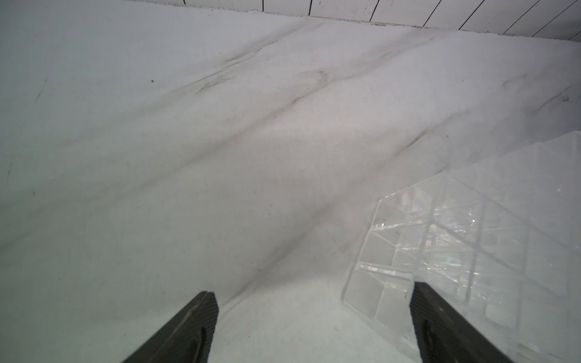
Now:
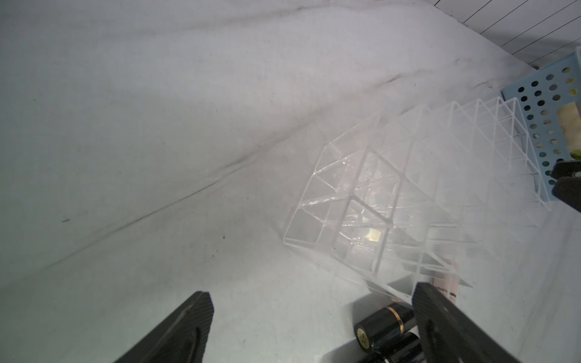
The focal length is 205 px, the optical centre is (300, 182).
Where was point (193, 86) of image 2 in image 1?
[190, 223]
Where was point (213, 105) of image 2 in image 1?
[210, 238]
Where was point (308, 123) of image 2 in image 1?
[314, 227]
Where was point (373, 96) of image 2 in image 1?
[392, 168]
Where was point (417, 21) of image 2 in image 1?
[439, 57]
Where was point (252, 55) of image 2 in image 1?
[247, 170]
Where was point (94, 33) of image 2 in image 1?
[106, 201]
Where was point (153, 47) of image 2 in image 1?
[154, 195]
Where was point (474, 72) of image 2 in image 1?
[535, 89]
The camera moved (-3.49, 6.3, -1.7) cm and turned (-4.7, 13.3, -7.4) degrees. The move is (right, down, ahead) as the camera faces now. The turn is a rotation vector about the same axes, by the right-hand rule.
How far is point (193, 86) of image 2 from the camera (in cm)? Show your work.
In image 1: (190, 223)
Lens distortion: small, but non-square pixels can throw off triangulation
Depth by eye: about 13.4 cm
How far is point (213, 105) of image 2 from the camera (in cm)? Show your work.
In image 1: (210, 238)
Lens distortion: small
With the camera's turn undone = (210, 238) rotated by (4.7, -13.3, 7.4) degrees = (141, 210)
Parallax in y = 210 - 105 = 105 px
Pixels from centre = 210 - 182 = 28 px
Depth = (focal length * move down - pixels from centre * move ahead) / parallax = (205 * 6.3 - 28 * (-1.7)) / 105 = (1291.5 - (-47.6)) / 105 = 1339.1 / 105 = 12.8 cm
